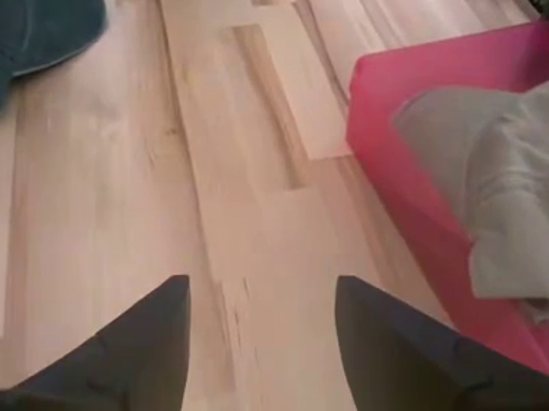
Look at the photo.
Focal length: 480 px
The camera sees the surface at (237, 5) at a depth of 49.1 cm.
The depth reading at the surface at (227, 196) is 35.8 cm.
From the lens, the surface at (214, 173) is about 36.9 cm away.
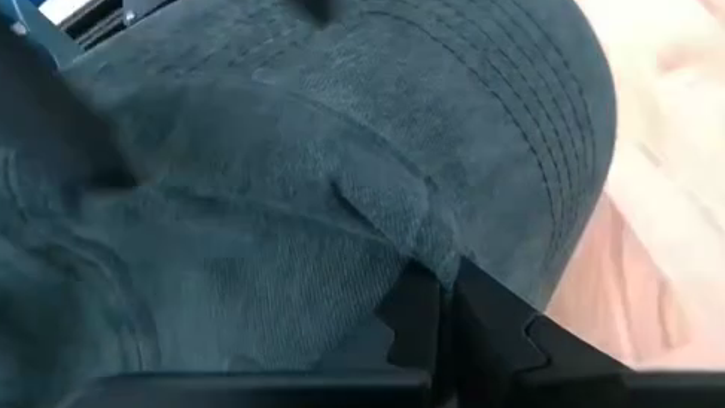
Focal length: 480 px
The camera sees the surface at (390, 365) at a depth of 6.1 cm.
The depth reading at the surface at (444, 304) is 8.6 cm.
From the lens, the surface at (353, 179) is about 9.9 cm away.
